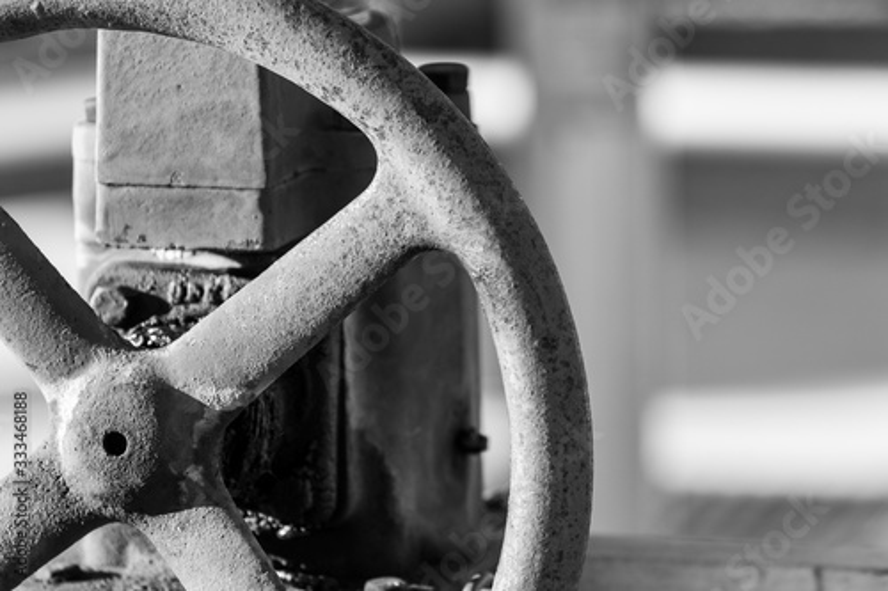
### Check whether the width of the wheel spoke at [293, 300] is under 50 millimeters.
yep

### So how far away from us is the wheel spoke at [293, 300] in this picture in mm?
1089 millimeters

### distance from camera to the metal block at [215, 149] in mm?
1188 millimeters

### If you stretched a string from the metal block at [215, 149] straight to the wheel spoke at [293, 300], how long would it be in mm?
126 millimeters

